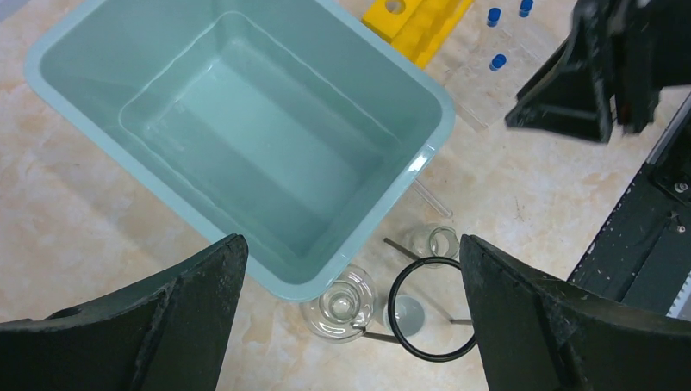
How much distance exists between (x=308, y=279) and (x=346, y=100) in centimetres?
21.5

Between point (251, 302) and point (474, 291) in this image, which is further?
point (251, 302)

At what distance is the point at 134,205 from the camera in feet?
1.34

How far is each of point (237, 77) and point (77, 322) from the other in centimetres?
41.8

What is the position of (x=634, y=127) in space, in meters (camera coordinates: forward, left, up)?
(0.237, -0.189, 0.045)

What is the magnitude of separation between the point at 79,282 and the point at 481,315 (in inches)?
16.62

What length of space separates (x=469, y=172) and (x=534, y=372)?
1.262 feet

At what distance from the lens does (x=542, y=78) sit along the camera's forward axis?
269mm

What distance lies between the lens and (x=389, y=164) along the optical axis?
42.4 centimetres

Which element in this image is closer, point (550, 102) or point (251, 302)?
point (550, 102)

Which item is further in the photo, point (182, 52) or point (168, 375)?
point (182, 52)

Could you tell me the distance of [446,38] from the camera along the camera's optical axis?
0.48 metres

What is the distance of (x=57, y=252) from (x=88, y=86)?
186mm

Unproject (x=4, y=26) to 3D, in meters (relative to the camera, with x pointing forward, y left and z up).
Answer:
(0.435, 0.394, 0.196)

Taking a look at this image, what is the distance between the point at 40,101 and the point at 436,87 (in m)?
0.43

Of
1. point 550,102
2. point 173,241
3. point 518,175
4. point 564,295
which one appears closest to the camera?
point 564,295

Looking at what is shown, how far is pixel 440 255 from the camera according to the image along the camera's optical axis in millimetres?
353

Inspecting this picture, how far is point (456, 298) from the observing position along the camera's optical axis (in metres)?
0.42

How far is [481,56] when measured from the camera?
48.2cm

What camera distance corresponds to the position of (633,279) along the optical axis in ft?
1.44

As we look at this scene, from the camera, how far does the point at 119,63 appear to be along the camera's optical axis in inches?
13.51

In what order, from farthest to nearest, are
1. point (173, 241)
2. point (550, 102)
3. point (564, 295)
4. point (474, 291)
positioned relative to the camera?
point (173, 241), point (550, 102), point (474, 291), point (564, 295)

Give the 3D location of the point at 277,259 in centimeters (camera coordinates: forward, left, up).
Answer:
(37.3, 6.7, -6.4)
